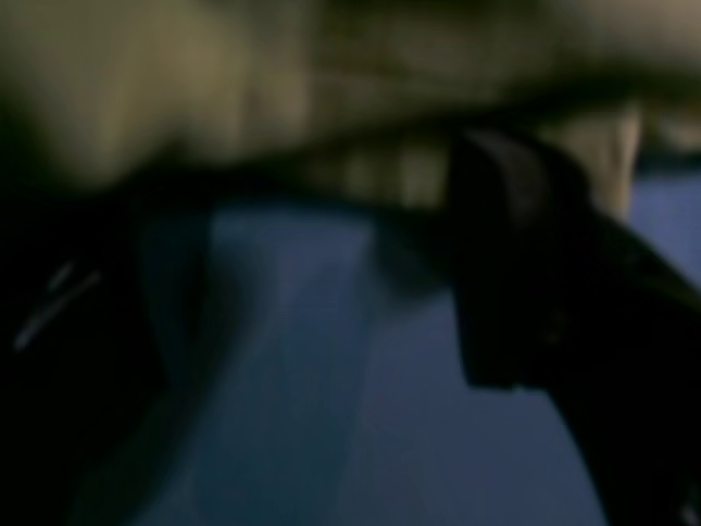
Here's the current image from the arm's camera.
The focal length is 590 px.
Estimate how far from the lens the spot at (333, 339) is.
a. 40.8 centimetres
b. 23.1 centimetres
c. 72.2 centimetres
d. 13.0 centimetres
=> d.
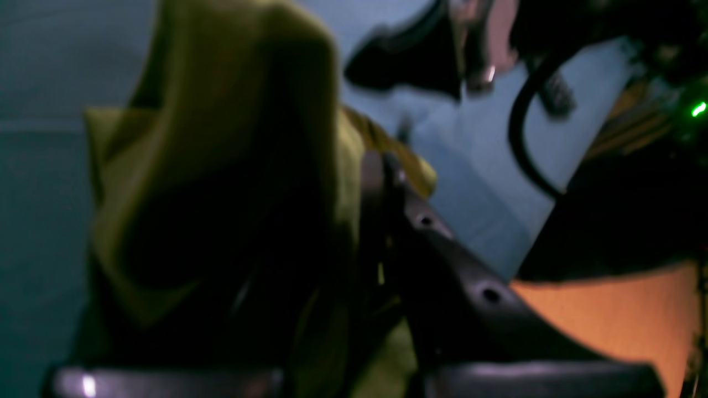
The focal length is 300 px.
Estimate how far from the lens the spot at (59, 245) is.
a. 36.1 centimetres
b. 18.5 centimetres
c. 4.9 centimetres
d. 9.5 centimetres
=> b.
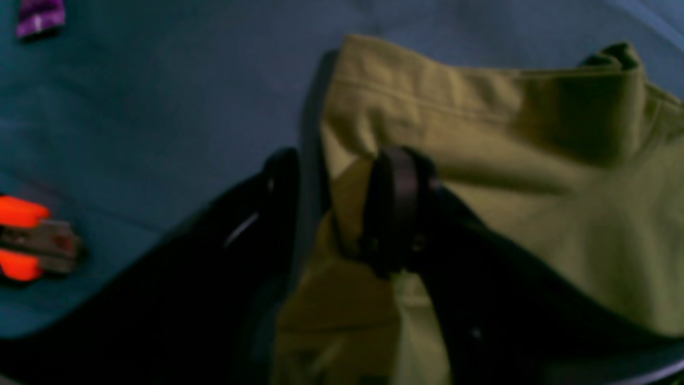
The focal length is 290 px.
Estimate how far from the lens the spot at (505, 72) is.
a. 5.8 centimetres
b. 11.9 centimetres
c. 2.9 centimetres
=> b.
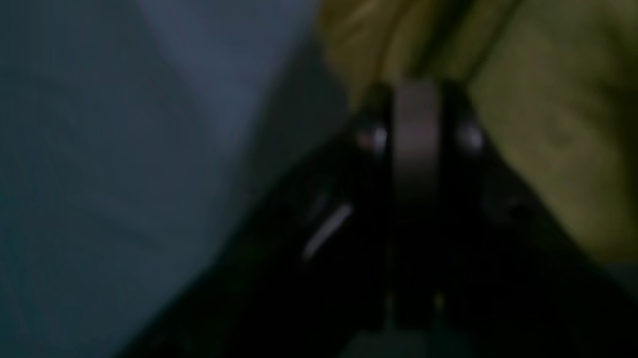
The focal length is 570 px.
Estimate how far from the lens the spot at (161, 161) is.
a. 12.8 centimetres
b. 25.7 centimetres
=> b.
